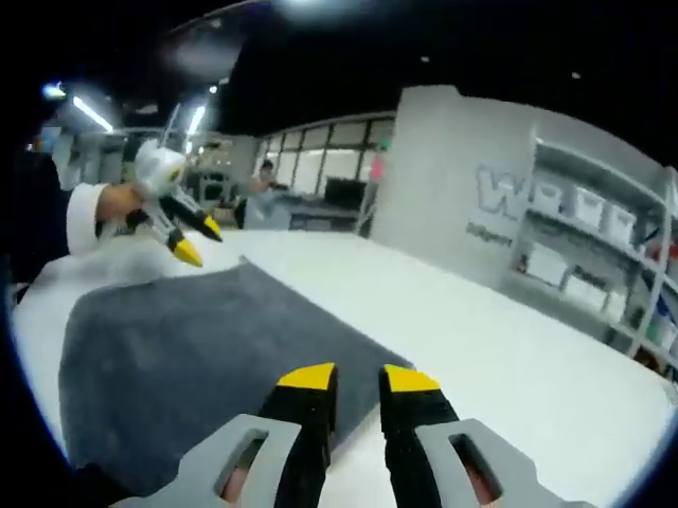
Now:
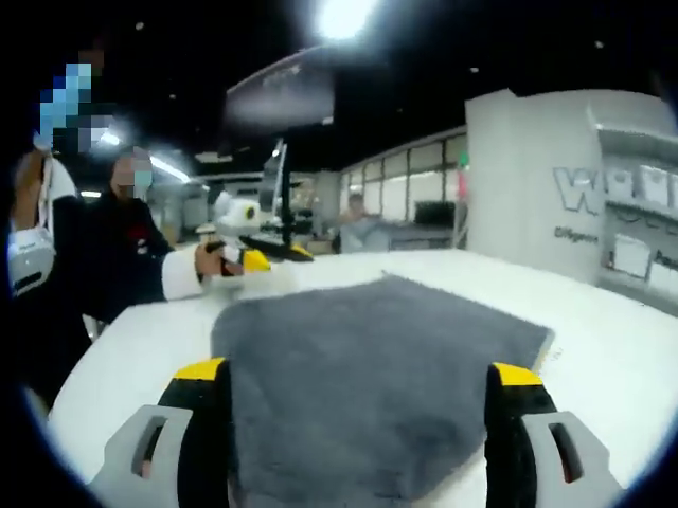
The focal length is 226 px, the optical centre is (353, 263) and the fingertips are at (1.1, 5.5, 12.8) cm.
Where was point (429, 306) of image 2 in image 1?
[266, 308]
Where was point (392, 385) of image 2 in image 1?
[181, 406]
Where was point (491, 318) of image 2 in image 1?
[328, 332]
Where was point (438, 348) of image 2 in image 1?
[243, 365]
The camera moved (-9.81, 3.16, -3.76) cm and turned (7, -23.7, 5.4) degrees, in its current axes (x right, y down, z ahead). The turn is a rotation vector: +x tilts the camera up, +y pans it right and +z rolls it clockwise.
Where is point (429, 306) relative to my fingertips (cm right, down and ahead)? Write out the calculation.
Match in image 1: (266, 308)
Lens distortion: too large to triangulate
Depth ~ 33.1 cm
Right of the camera ~ 11.8 cm
Down from the camera ~ 6.6 cm
From the fingertips = (right, down, depth) - fingertips = (11.8, 6.6, 33.1) - (1.1, 5.5, 12.8) = (10.7, 1.1, 20.3) cm
Between the fingers? no
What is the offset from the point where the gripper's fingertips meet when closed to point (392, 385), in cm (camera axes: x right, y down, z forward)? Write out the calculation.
Match in image 1: (181, 406)
Lens distortion: too large to triangulate
Depth ~ 16.2 cm
Right of the camera ~ 3.2 cm
Down from the camera ~ 9.9 cm
From the fingertips = (right, down, depth) - fingertips = (3.2, 9.9, 16.2) - (1.1, 5.5, 12.8) = (2.1, 4.4, 3.4) cm
Between the fingers? no
